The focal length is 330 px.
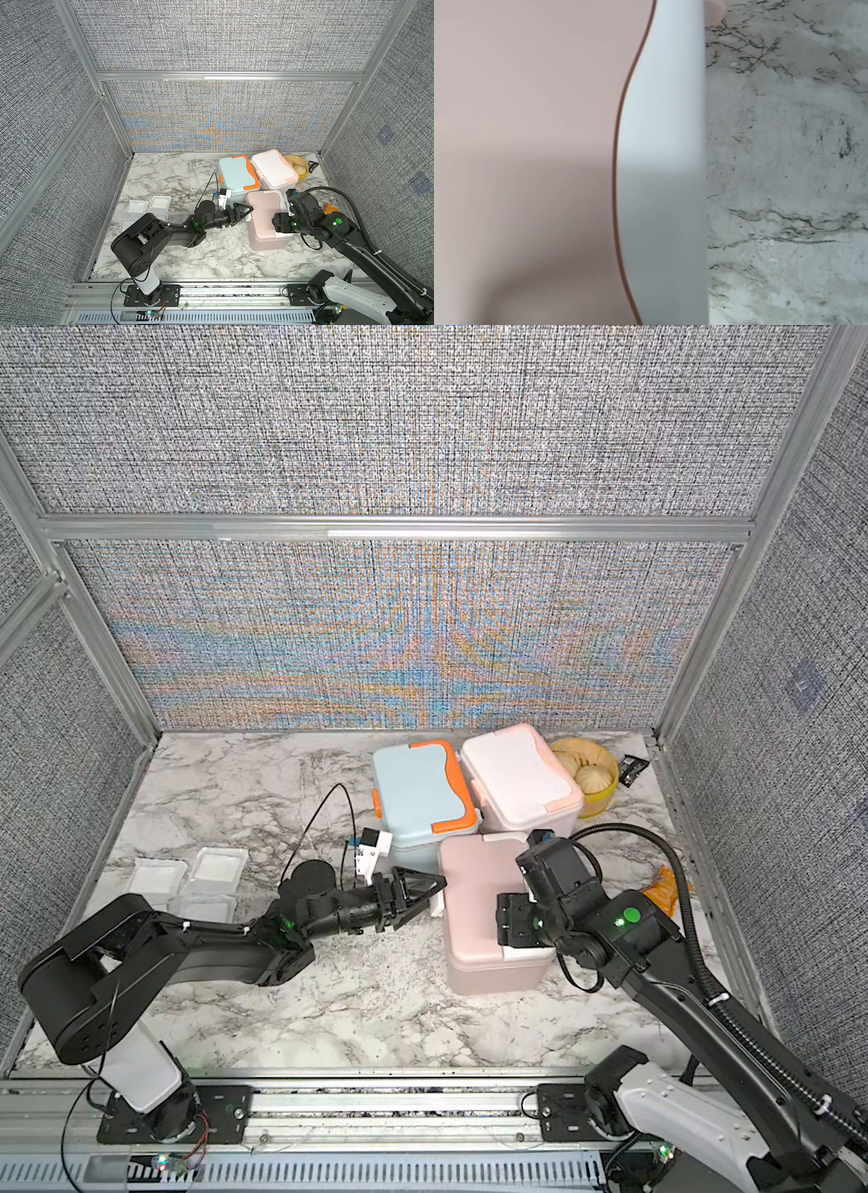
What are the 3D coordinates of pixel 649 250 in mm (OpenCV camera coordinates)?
(-1, 26, 108)

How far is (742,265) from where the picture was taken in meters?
0.268

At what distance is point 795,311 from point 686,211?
0.645 feet

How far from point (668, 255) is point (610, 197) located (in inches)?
0.98

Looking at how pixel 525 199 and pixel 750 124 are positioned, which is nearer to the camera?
pixel 525 199

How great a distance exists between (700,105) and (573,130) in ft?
0.138

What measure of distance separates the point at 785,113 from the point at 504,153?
0.234m

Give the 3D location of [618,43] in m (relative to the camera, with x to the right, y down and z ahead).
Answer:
(-0.011, -0.036, 0.111)

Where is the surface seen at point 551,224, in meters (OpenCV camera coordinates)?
(-0.032, 0.019, 0.103)

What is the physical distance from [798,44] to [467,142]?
0.265 m

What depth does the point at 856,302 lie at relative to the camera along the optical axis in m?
0.274

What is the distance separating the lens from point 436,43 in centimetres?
10.4

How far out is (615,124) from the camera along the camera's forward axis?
0.108m

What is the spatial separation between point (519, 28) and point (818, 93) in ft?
0.801

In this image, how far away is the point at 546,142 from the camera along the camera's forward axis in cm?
10.5

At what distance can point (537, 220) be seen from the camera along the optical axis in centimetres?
10.3

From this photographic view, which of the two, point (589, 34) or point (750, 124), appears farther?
point (750, 124)

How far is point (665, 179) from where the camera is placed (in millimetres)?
110

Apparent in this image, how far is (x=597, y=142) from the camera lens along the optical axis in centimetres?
10.7

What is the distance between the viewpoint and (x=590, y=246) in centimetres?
10.5

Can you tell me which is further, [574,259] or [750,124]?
[750,124]
